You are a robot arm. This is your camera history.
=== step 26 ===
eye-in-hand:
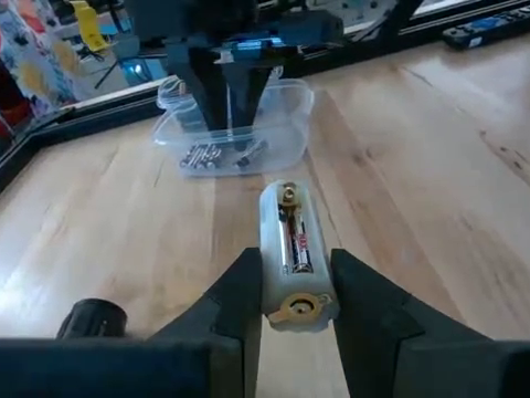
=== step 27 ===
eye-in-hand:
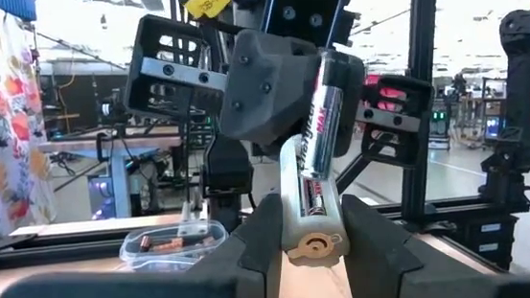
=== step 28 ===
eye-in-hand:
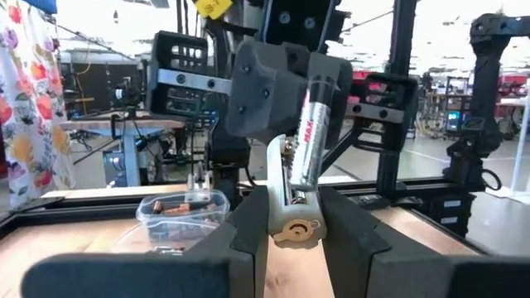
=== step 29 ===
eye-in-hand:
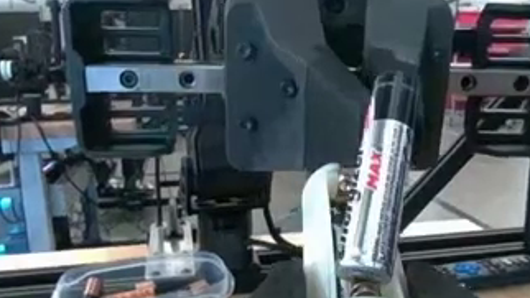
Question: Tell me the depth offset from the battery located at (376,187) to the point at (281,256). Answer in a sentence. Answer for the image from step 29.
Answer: The depth of the point at (281,256) exceeds that of the battery located at (376,187) by 46.0 centimeters.

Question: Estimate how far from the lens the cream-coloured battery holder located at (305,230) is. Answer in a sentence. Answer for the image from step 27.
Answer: The cream-coloured battery holder located at (305,230) has a depth from the camera of 8.5 centimeters.

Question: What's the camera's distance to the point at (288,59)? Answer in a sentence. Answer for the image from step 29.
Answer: The distance from the camera to the point at (288,59) is 18.0 centimeters.

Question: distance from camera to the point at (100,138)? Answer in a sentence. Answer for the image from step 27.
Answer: Measured from the camera, the point at (100,138) is 173.7 centimeters away.

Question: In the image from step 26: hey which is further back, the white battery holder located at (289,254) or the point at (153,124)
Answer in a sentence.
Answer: Depth comparison of the white battery holder located at (289,254) and the point at (153,124): the farther is the point at (153,124).

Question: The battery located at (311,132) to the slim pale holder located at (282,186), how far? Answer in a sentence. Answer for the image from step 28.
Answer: The segment joining the battery located at (311,132) and the slim pale holder located at (282,186) has a length of 2.3 centimeters.

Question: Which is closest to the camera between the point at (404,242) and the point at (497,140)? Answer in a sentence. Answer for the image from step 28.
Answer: Comparing the point at (404,242) with the point at (497,140), the nearer to the camera is the point at (404,242).

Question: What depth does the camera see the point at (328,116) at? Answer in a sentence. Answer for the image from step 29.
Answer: The distance from the camera to the point at (328,116) is 16.9 centimeters.

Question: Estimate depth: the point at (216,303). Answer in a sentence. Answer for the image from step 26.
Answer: The point at (216,303) is at a depth of 7.0 centimeters.

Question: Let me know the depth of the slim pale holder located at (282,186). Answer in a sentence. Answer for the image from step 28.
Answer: Along the camera's viewing axis, the slim pale holder located at (282,186) is 9.5 centimeters out.

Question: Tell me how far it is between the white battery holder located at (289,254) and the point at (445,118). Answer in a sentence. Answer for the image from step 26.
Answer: The Euclidean distance from the white battery holder located at (289,254) to the point at (445,118) measures 28.4 centimeters.

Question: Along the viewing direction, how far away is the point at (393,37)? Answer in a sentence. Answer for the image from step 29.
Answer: The z-distance from the camera to the point at (393,37) is 18.6 centimeters.

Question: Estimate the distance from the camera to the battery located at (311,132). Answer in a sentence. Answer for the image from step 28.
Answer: In camera coordinates, the battery located at (311,132) has a depth of 10.0 centimeters.

